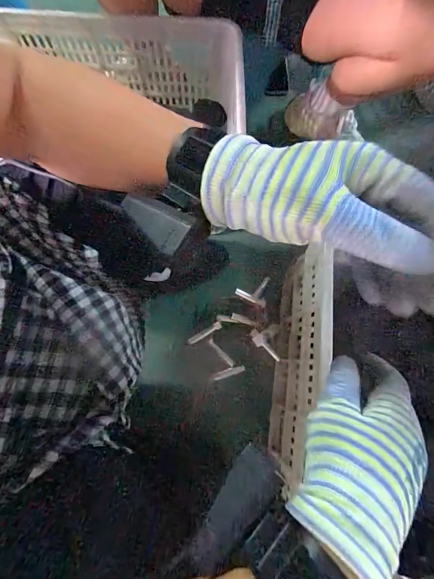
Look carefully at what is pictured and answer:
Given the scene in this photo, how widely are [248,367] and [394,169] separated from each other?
580 mm

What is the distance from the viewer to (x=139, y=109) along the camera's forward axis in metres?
0.206

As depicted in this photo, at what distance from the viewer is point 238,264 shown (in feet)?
2.285

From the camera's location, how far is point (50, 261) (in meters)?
0.328

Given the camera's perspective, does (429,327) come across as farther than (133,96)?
Yes

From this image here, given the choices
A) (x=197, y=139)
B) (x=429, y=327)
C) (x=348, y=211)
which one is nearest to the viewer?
(x=348, y=211)

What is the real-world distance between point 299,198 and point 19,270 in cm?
28.0

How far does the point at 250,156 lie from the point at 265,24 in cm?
66.9

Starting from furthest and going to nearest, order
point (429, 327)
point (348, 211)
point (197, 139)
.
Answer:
1. point (429, 327)
2. point (197, 139)
3. point (348, 211)

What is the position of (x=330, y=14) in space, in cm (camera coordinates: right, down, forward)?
(22.0, -53.2, 53.1)

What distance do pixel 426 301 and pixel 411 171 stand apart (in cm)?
61.8

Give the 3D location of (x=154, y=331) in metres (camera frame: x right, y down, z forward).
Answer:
(-0.132, 0.079, 0.698)

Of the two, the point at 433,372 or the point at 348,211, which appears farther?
the point at 433,372

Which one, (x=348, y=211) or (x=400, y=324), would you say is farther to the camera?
(x=400, y=324)

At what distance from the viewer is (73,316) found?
0.323 m

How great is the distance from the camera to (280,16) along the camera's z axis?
0.571 meters

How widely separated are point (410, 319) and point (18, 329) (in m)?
0.713

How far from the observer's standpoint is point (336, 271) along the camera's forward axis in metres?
0.752

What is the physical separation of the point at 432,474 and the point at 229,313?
0.474 m

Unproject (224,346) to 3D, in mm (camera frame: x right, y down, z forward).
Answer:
(17, 111, 703)

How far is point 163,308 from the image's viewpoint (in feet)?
2.295

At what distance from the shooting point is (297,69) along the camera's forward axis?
0.692 metres

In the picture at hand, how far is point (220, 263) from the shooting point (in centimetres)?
70.5
